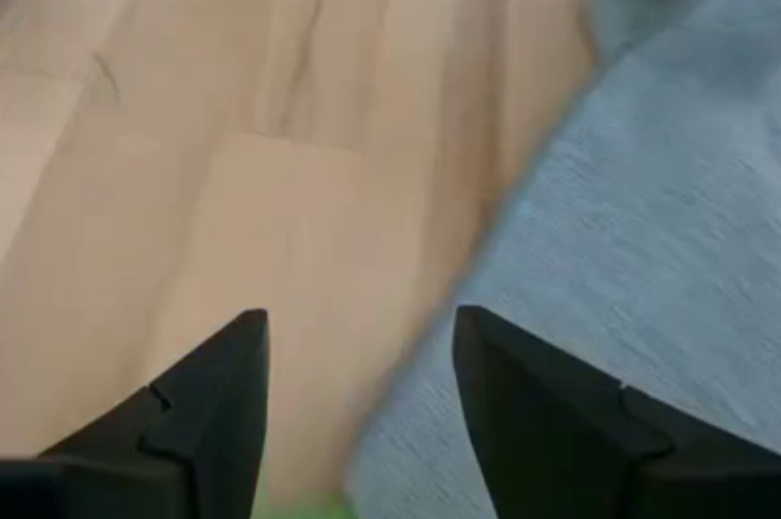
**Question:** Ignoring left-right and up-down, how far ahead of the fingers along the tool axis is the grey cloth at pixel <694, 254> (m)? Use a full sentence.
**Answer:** To be level with the grey cloth at pixel <694, 254>, the gripper must still advance 0.079 metres.

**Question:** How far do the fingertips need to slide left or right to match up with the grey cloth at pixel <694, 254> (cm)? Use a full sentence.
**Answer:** Measured left/right from the fingertips, the grey cloth at pixel <694, 254> sits 11.1 centimetres to the right.

